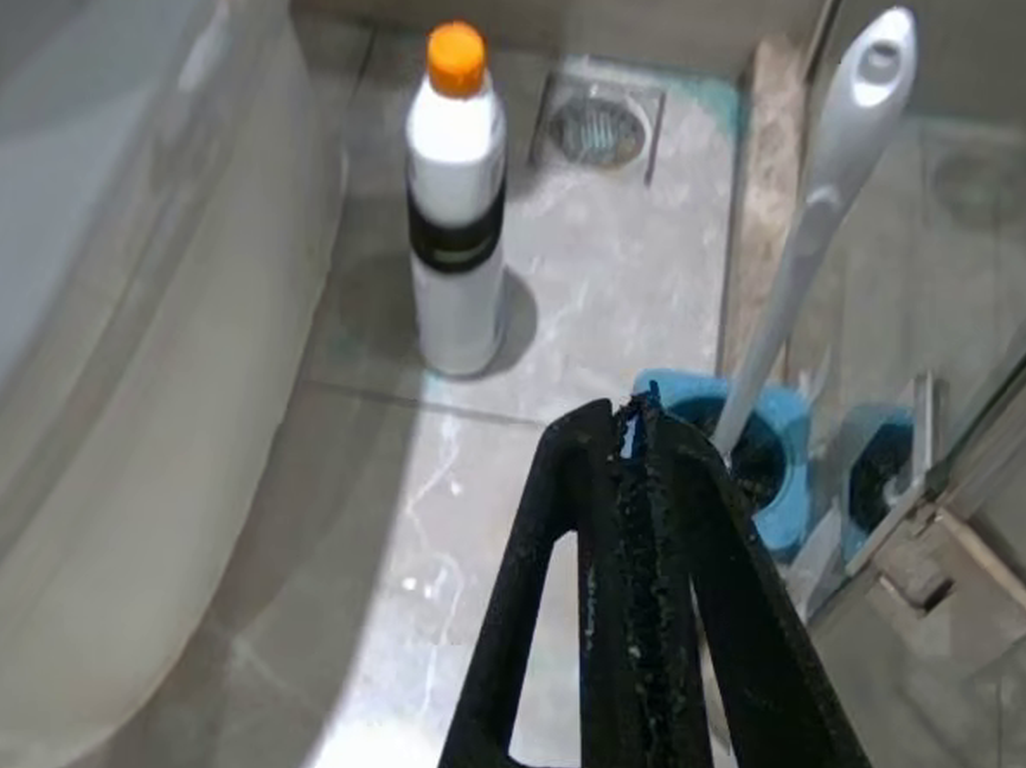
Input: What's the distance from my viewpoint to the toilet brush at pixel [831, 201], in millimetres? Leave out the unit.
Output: 427
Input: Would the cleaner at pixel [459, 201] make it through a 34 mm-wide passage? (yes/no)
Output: no
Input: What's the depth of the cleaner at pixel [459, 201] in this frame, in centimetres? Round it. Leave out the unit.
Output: 65
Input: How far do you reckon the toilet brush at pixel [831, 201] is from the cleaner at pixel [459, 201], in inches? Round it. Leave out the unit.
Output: 11
